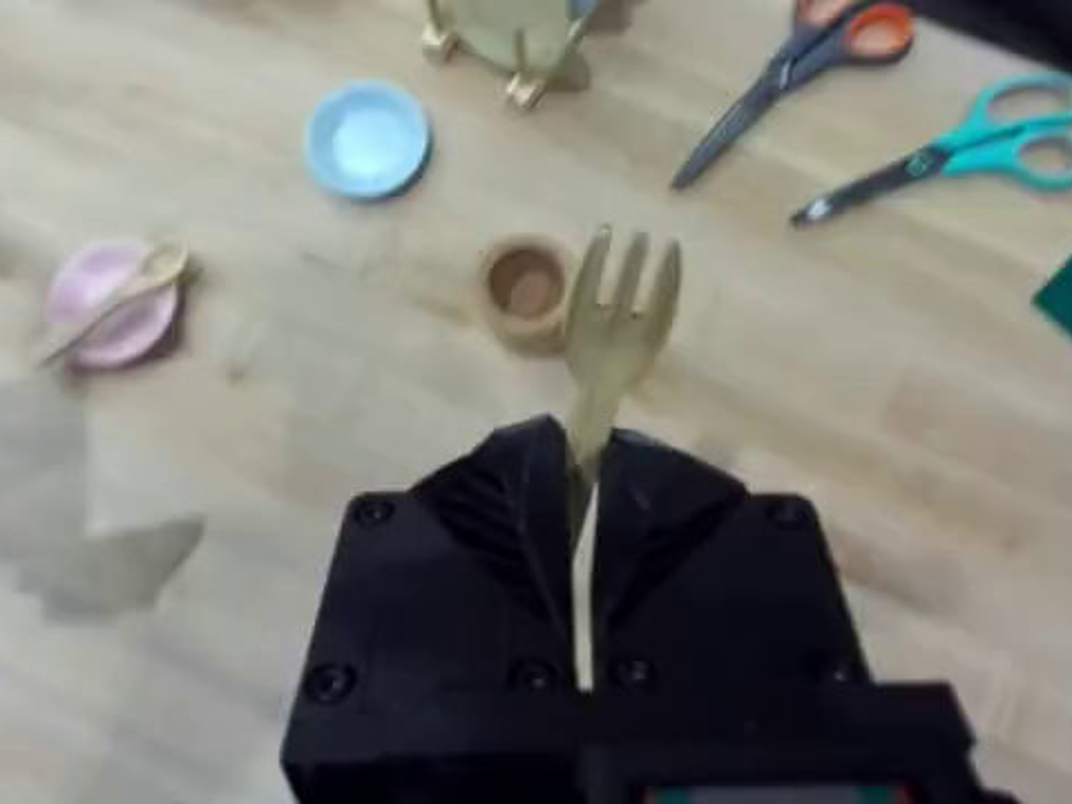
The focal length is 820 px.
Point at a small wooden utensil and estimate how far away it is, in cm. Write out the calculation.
Position in the image: (166, 264)
Edge pixels: (45, 363), (185, 248)
Size in the image = √((185 − 45)² + (363 − 248)²) = 181 px
True size ≈ 10.9 cm
Depth = focal length × true size ÷ size in the image = 820 × 10.9 ÷ 181 = 49.4 cm
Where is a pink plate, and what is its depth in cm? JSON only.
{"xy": [106, 260], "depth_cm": 51.5}
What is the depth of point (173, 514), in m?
0.492
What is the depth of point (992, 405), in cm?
50.1
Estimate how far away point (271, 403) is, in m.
0.505
